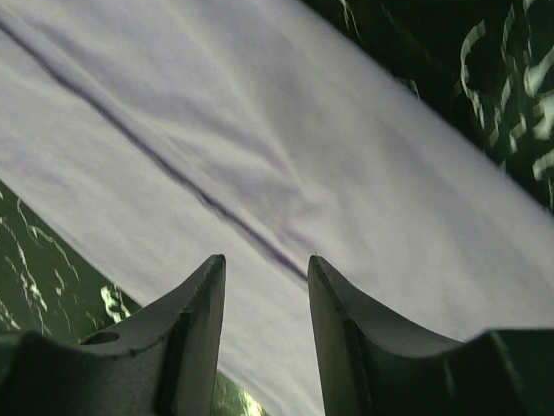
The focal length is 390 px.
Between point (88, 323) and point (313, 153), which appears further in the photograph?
point (88, 323)

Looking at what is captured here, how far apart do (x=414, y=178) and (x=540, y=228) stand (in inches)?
2.41

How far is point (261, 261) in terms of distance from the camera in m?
0.244

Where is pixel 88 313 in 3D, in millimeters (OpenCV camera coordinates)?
(-164, 92, 334)

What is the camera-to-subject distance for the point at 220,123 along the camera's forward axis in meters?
0.216

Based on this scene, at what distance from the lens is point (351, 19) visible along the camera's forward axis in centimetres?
17.5

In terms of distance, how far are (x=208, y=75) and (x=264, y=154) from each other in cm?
5.1

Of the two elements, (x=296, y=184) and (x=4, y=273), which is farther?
(x=4, y=273)

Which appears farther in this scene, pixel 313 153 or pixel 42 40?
pixel 42 40

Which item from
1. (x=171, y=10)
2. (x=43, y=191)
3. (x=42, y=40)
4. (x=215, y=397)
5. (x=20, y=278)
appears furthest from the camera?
(x=20, y=278)

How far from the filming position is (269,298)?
25.4cm

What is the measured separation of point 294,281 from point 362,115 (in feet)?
0.354

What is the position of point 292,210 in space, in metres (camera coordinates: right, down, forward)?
(0.009, 0.001, 0.222)

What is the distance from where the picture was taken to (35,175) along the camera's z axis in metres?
0.281

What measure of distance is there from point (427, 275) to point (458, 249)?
0.022 m

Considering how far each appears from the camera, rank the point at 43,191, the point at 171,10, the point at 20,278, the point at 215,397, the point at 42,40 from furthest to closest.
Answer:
the point at 20,278 > the point at 215,397 > the point at 43,191 > the point at 42,40 > the point at 171,10

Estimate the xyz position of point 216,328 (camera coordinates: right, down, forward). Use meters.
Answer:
(-0.019, 0.038, 0.124)

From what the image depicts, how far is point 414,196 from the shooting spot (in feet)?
0.647

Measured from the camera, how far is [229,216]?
23.9 cm

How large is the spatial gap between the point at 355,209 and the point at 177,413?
156 millimetres

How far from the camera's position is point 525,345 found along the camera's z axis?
3.4 cm

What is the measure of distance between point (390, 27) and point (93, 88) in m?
0.174

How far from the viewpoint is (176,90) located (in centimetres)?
21.8
